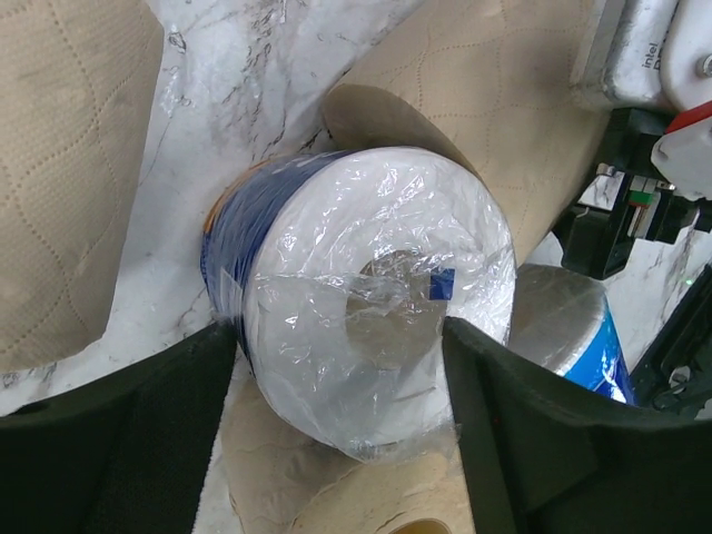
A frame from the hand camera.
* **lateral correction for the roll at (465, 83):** right
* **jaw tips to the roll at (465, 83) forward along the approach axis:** 6.2 centimetres
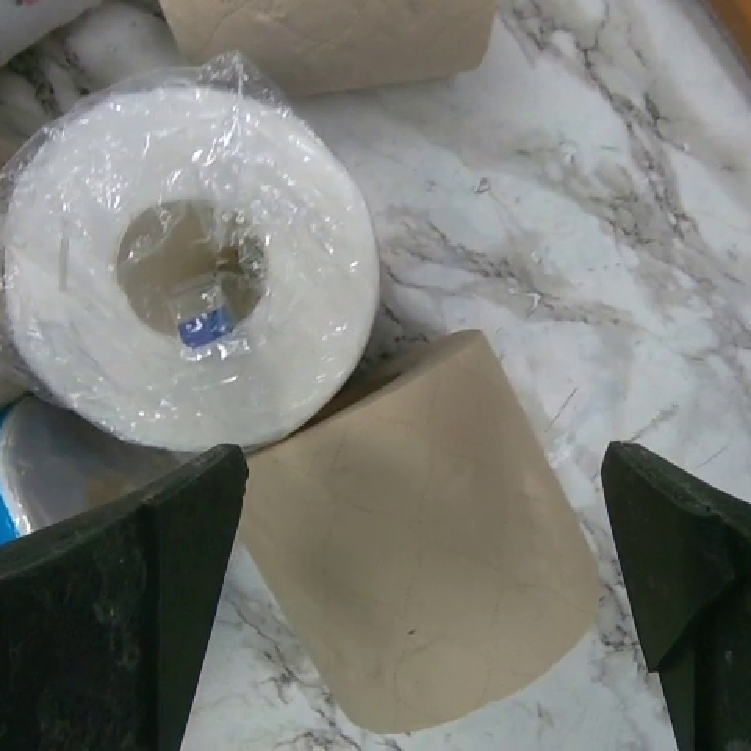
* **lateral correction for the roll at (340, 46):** left
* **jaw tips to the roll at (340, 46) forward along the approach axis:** 14.1 centimetres
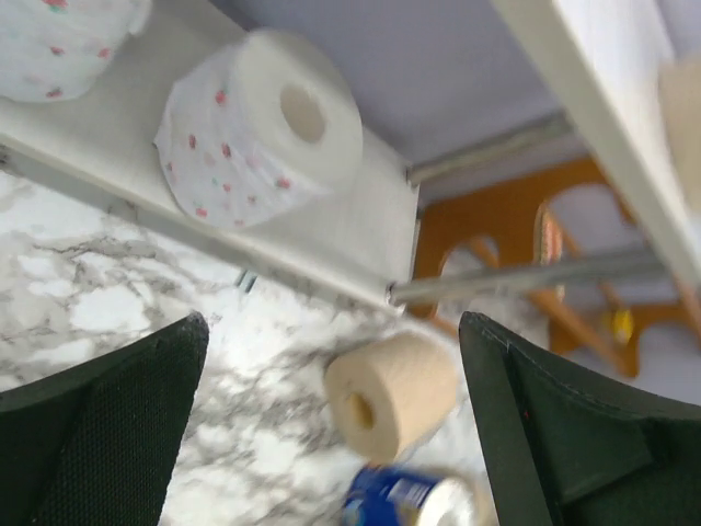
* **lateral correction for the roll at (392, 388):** right
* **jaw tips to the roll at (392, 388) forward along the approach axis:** 9.7 centimetres
